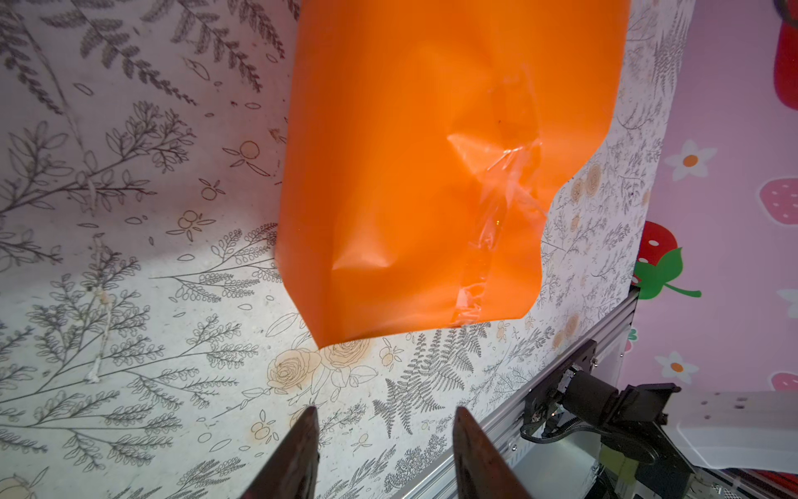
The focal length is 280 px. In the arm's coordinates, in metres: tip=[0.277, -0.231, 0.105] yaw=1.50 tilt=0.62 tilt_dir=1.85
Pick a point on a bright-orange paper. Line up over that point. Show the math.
Bright-orange paper: at (453, 102)
Going straight down, the gripper lands at: (295, 313)
Error right in the image ≈ 0.029 m
Error up in the image ≈ 0.096 m
Image right, in the arm's axes = (cos(yaw), sin(yaw)) = (cos(1.50), sin(1.50)) = (0.071, 0.997)
Image up, in the arm's axes = (-sin(yaw), cos(yaw)) = (-0.997, 0.071)
Move = error right · image right + error up · image up = 0.029 · (0.071, 0.997) + 0.096 · (-0.997, 0.071) = (-0.094, 0.036) m
Goal = tip + move = (0.277, -0.231) + (-0.094, 0.036) = (0.183, -0.195) m
Length of the move = √((-0.094)² + 0.036²) = 0.101 m
Lined up already (within 0.02 m)? 0.101 ≥ 0.02, so no
